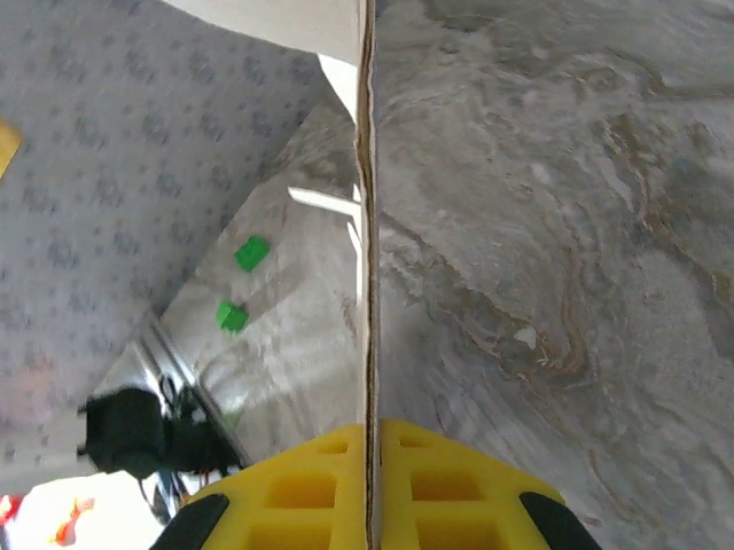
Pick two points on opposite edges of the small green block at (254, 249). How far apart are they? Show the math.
Real size ≈ 5.2 cm
Endpoints: (239, 265), (264, 240)
Size in the image = sqrt((264 - 239)^2 + (265 - 240)^2) = 35 px
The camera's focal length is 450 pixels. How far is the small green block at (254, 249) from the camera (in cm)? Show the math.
Distance = focal length * real size / size in the image = 450 * 5.2 / 35 = 66.9 cm
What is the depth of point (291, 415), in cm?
51.7
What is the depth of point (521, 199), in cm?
47.1
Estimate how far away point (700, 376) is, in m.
0.329
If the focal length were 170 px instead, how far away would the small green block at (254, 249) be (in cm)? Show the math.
Distance = focal length * real size / size in the image = 170 * 5.2 / 35 = 25.3 cm
